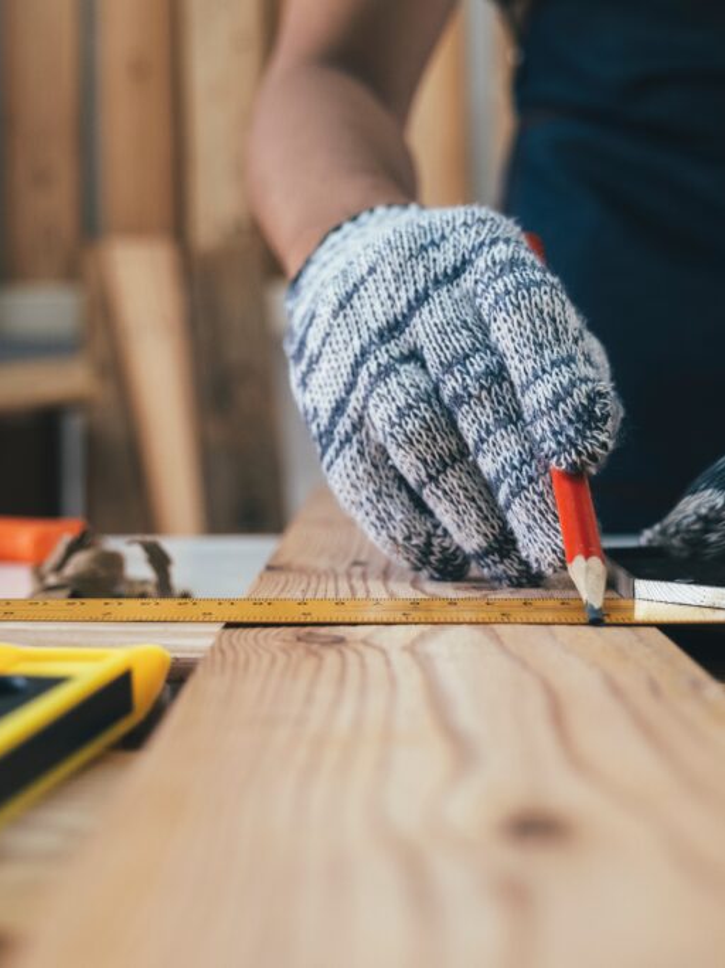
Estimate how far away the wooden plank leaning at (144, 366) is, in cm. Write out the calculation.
Endpoints: (130, 234), (198, 533)
Physical span ≈ 22.7 cm
Apparent span = sqrt((198 - 130)^2 + (533 - 234)^2) = 307 px
Focal length ≈ 2040 px
Distance = focal length * physical span / apparent span = 2040 * 22.7 / 307 = 150.8 cm
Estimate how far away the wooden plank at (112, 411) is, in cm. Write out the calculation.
Endpoints: (83, 258), (137, 532)
Physical span ≈ 20.6 cm
Apparent span = sqrt((137 - 83)^2 + (532 - 258)^2) = 279 px
Distance = focal length * physical span / apparent span = 2040 * 20.6 / 279 = 150.6 cm
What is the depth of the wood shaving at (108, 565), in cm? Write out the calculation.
Endpoints: (31, 594), (190, 594)
Physical span ≈ 4.7 cm
Apparent span = 190 - 31 = 159 px
Distance = focal length * physical span / apparent span = 2040 * 4.7 / 159 = 60.3 cm
